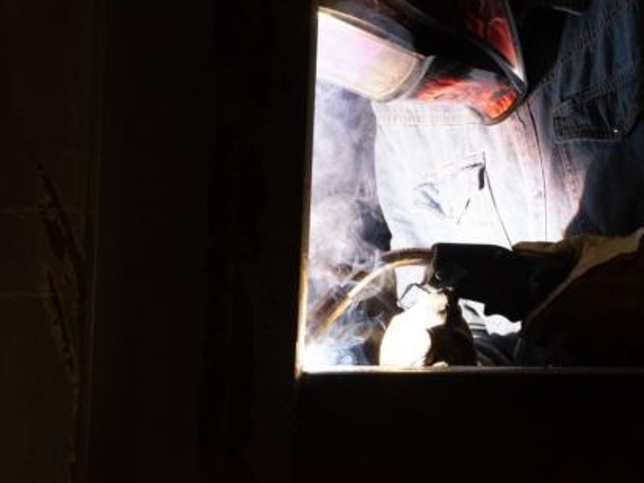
Q: Looking from the camera, how much further away is the chest pocket located at (613, 102) than the work glove located at (619, 294)?
Options: 8.6 in | 5.7 in | 13.2 in
A: 8.6 in
Q: Looking from the camera, how much further away is the spot at (535, 61) than the welding torch located at (456, 278)?
Options: 17.5 in | 9.0 in | 33.9 in | 4.7 in
A: 9.0 in
Q: Is the camera more than 70 in away from the spot at (96, 292)?
Options: Yes | No
A: No
Q: Need depth of the spot at (249, 39) from the camera.
Options: 140.2 in | 66.0 in | 14.6 in | 31.1 in
A: 31.1 in
Q: please estimate depth for the spot at (149, 41)
Options: 30.9 in | 48.5 in
A: 30.9 in
